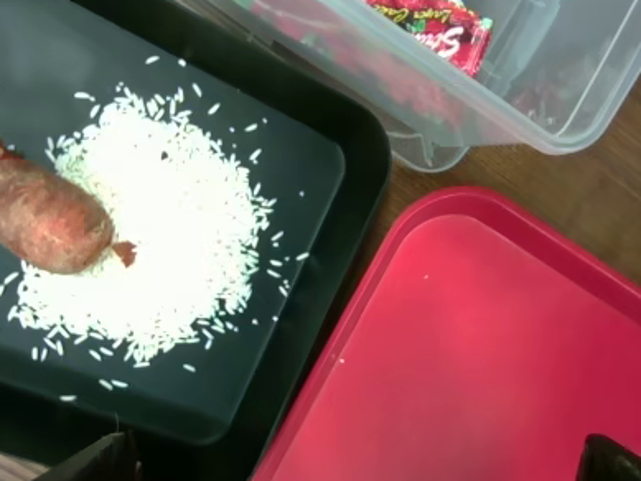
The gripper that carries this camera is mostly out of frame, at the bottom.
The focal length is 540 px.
How much must you move, and which ways, to put your fingers on the carrot @ (33,208)? Round it.
Answer:
Left 12 centimetres, then up 1 centimetre, then forward 12 centimetres.
Which way should I jog the tool to line it up with the red snack wrapper @ (450,30), left or right?
Answer:
Right.
If I want the jaws centered on the red snack wrapper @ (450,30) vertically in the wrist view, how far up or down do I go? Round it.
Answer:
Up 6 centimetres.
What's the forward offset of the red snack wrapper @ (450,30) from the fingertips along the tool axis? Round it.
Answer:
21 centimetres.
